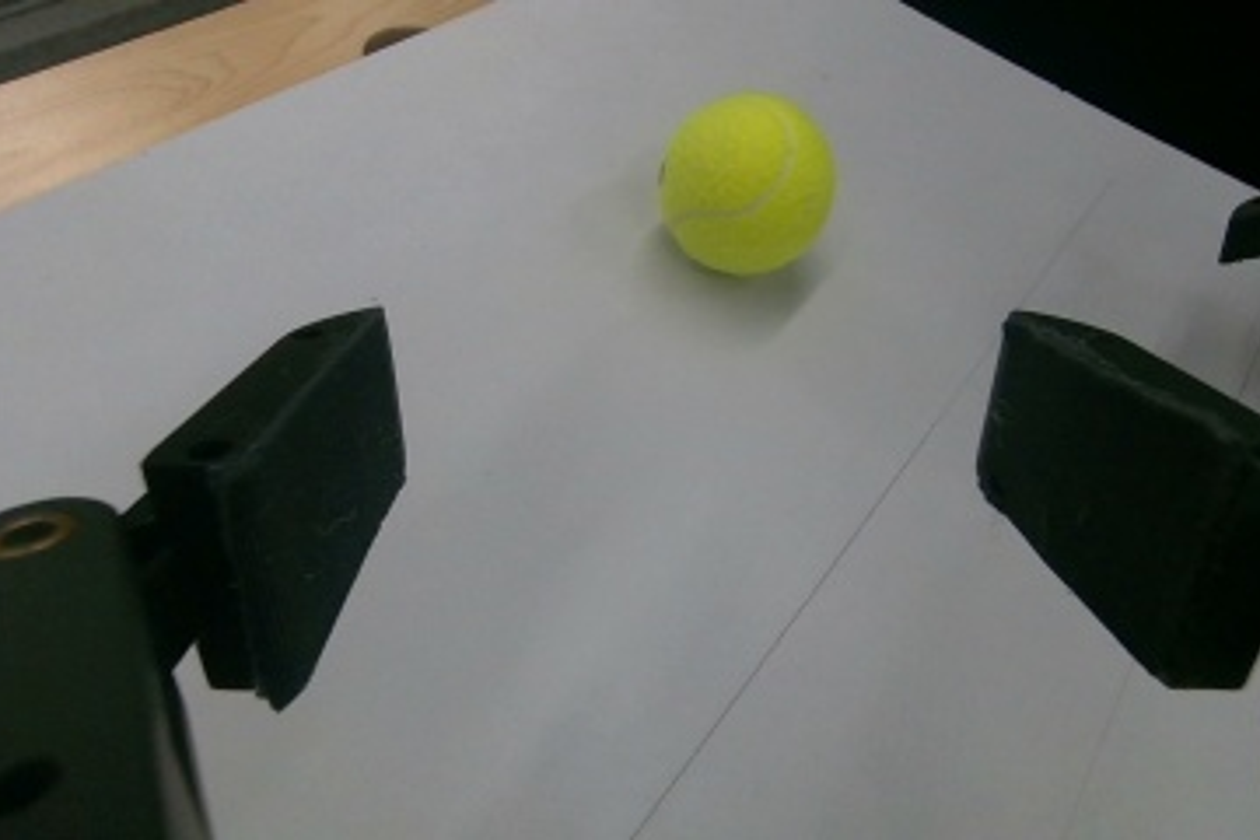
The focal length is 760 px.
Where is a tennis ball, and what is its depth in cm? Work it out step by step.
Location: (750, 159)
Opposite edges: (747, 96), (747, 274)
Apparent span = 274 - 96 = 178 px
Actual span ≈ 6.2 cm
Depth = focal length × actual span / apparent span = 760 × 6.2 / 178 = 26.5 cm
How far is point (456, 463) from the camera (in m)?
0.241
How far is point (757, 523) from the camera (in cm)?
24.8
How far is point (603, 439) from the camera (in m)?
0.255
